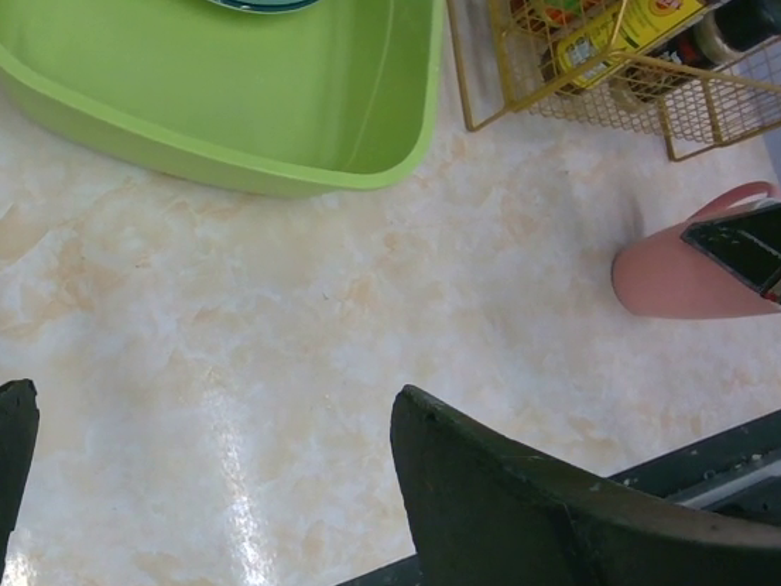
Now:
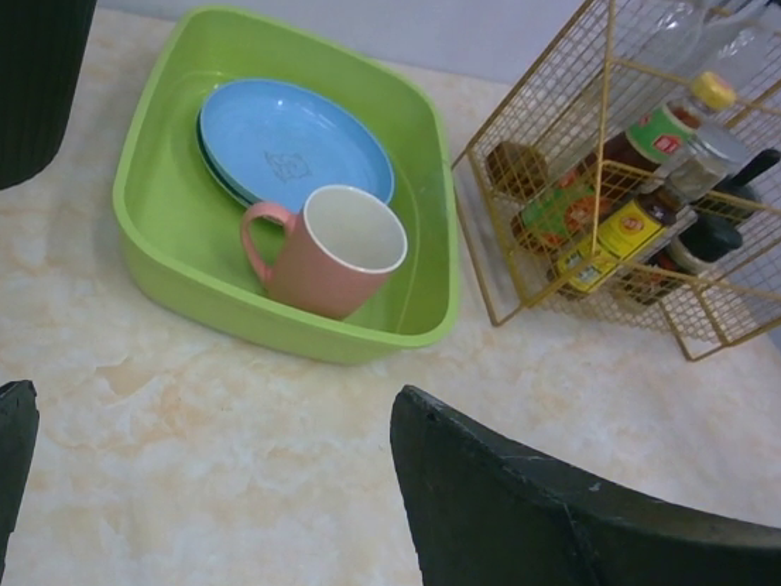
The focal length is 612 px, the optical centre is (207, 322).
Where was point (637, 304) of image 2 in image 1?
[636, 100]
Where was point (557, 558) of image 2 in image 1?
on the gripper
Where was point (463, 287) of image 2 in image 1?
[440, 85]
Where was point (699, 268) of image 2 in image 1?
[725, 58]
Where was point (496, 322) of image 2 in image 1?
[471, 126]
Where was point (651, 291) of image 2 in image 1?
[657, 87]
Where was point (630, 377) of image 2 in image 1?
[607, 186]
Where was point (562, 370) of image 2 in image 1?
[536, 183]
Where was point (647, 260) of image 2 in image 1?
[665, 44]
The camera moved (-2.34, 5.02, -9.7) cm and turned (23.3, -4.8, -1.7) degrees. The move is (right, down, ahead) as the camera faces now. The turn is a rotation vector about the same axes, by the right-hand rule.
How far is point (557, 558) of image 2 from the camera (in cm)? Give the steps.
In image 1: it moves with the camera, so can't triangulate
Estimated depth ≈ 7.7 cm
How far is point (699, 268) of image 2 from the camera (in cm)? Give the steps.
In image 1: (725, 58)
Lens distortion: too large to triangulate
Estimated depth ≈ 54.2 cm
